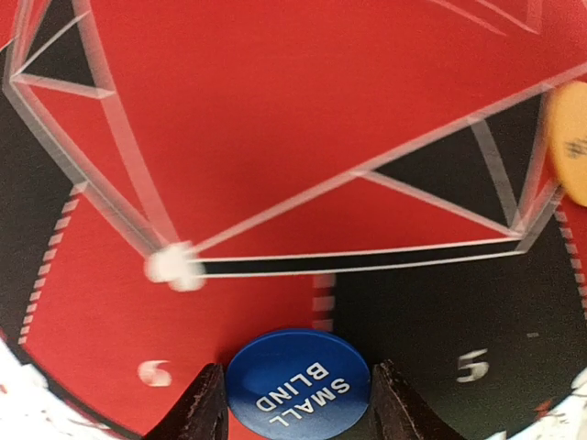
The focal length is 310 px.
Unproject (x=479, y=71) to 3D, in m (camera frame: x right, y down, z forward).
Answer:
(0.059, -0.047, 0.081)

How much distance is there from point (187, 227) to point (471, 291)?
92 mm

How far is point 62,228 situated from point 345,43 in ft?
0.372

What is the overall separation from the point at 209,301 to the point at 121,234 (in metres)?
0.036

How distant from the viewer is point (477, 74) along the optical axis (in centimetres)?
8.1

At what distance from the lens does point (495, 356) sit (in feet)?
0.298

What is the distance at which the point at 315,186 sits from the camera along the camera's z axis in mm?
87

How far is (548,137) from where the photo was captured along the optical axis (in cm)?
8.2

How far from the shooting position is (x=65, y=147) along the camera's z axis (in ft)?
0.289

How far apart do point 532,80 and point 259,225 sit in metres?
0.106

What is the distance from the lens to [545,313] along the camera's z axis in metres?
0.089

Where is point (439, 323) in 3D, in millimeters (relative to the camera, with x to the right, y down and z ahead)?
(47, 34, 90)

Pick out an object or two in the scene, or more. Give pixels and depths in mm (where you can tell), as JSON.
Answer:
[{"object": "orange disc", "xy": [570, 142]}, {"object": "blue disc", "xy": [293, 376], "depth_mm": 87}, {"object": "red-black mat", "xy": [275, 137], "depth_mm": 86}]

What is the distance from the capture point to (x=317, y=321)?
0.091 metres

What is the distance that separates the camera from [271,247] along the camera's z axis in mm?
89
